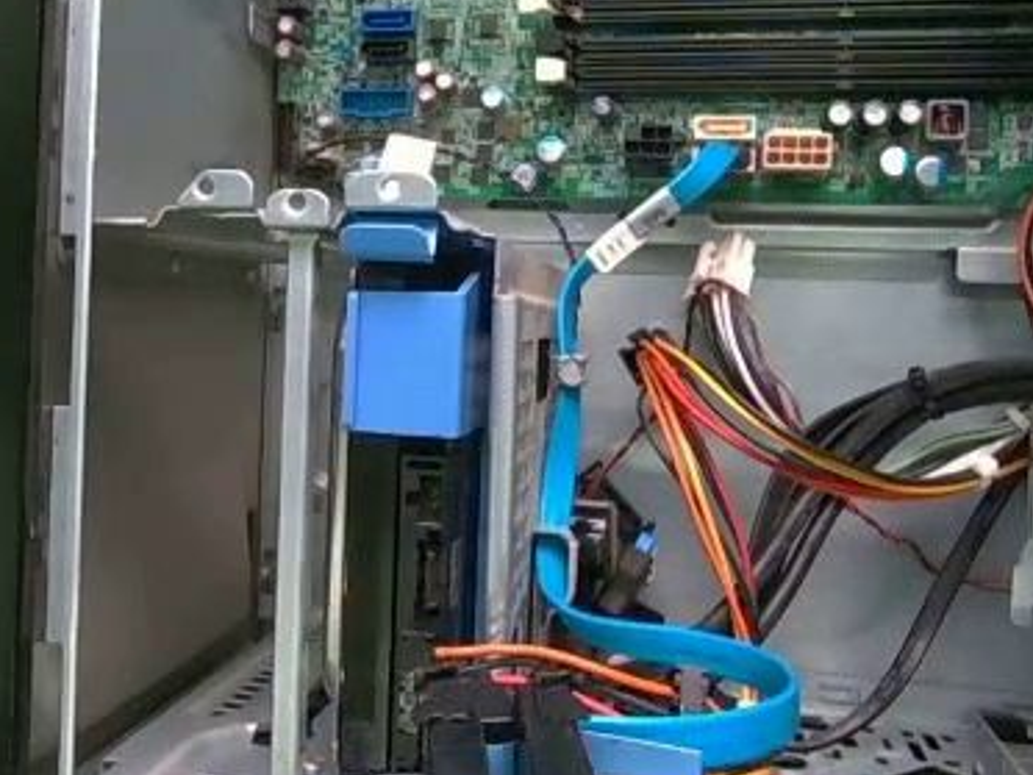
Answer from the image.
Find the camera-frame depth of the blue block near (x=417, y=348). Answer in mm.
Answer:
202 mm
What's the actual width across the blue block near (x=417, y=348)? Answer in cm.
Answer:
2.6 cm
